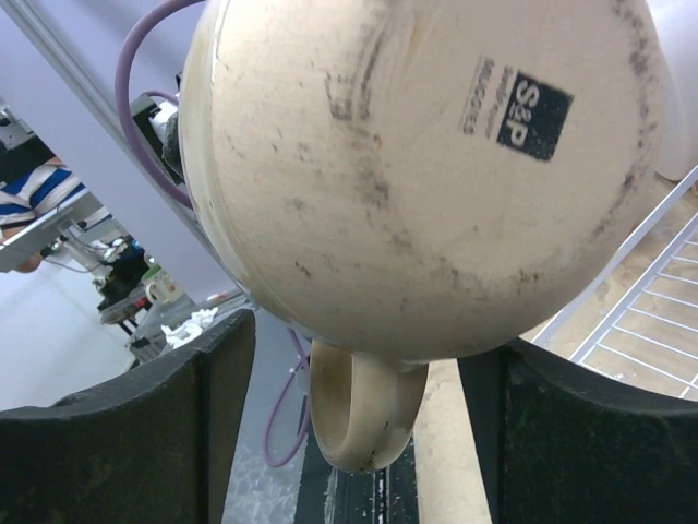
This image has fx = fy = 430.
Operator: Say whether the spot at pixel (182, 395) is located less than 1.4 in from the camera that shot this.
Robot: no
Operator: What's the depth to the spot at pixel (106, 284), in inches? A rough figure will do. Leave out the unit.
Robot: 66
Operator: How far away does the spot at pixel (474, 285) sit from the point where this was shot, in inches? A rough figure will do. Leave out the unit.
Robot: 3
Operator: the depth at the spot at pixel (156, 342), in inches? A rough figure will do. Leave out the unit.
Robot: 50
Operator: Checking: how far is the spot at pixel (109, 300) from my camera right now, in inches? A rough figure will do. Leave out the unit.
Robot: 68
